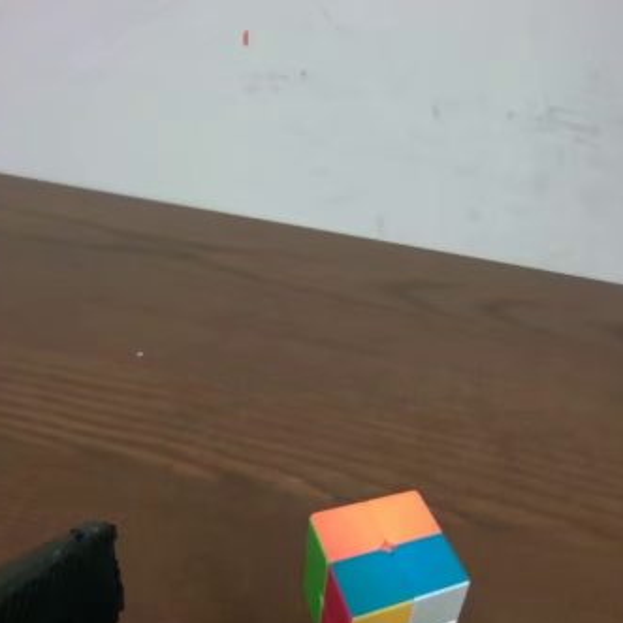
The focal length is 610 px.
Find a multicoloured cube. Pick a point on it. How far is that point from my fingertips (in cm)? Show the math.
Where the fingertips would meet: pixel (398, 556), depth ≈ 9.5 cm
Multicoloured cube: pixel (388, 582), depth ≈ 22.4 cm
Ahead = object depth − fingertip depth = 22.4 − 9.5 = 12.9 cm
Right of the fingertips ≈ -0.5 cm
Down from the fingertips ≈ 5.5 cm
Straight-line distance = √(ahead² + right² + down²) = √(12.9² + (-0.5)² + 5.5²) = 14.0 cm
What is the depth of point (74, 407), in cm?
34.6
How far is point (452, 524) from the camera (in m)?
0.32
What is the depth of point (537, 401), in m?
0.42
